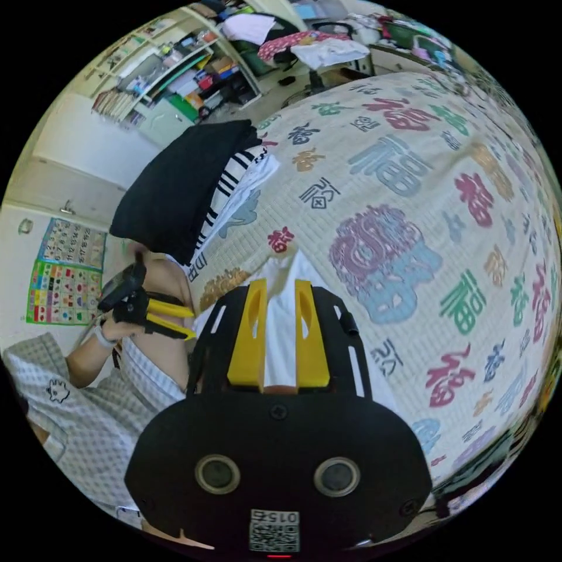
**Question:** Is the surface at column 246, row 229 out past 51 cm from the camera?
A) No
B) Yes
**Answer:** A)

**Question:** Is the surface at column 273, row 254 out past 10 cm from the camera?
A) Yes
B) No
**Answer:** A)

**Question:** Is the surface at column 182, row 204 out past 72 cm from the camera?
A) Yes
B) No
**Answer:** B)

